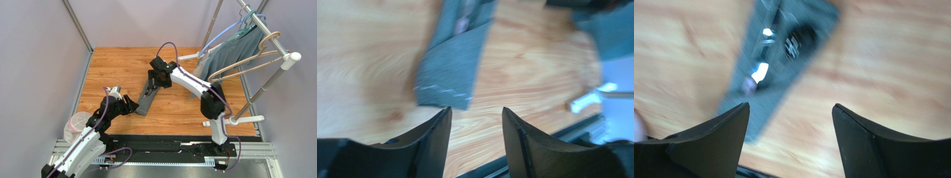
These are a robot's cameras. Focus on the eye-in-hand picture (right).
Prompt: How far forward until the jaws are level with the shiny knife at (761, 71)?
A) 0.045 metres B) 0.077 metres
Response: B

Prompt: Compute the lateral displacement of the shiny knife at (761, 71) from the center of the fingertips.
A) right 0.039 metres B) left 0.039 metres
Response: B

Prompt: How far does the arm still need to advance before the fingertips are even with the case at (774, 87)?
A) 0.065 metres B) 0.035 metres C) 0.019 metres D) 0.010 metres
Response: A

Prompt: Distance from the end of the fingers to the black spoon at (800, 39), please.
A) 0.088 metres B) 0.057 metres
Response: A

Prompt: The gripper must shift which way to line up with the case at (774, 87), left or right?
A) left B) right
Response: A

